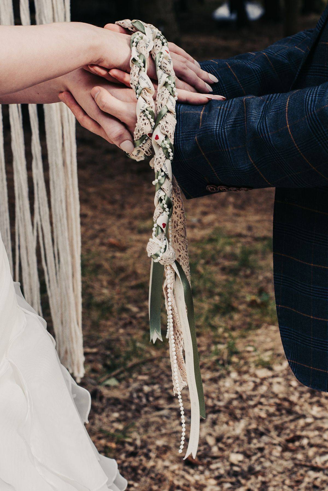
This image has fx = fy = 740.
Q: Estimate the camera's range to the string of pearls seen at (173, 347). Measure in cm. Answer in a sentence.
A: That's 112.1 centimetres.
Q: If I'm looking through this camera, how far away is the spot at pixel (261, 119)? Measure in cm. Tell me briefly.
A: Maybe 103.1 centimetres.
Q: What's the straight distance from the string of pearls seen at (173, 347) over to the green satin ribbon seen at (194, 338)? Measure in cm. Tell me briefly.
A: Roughly 3.6 centimetres in a straight line.
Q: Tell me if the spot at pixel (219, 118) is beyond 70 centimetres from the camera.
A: yes
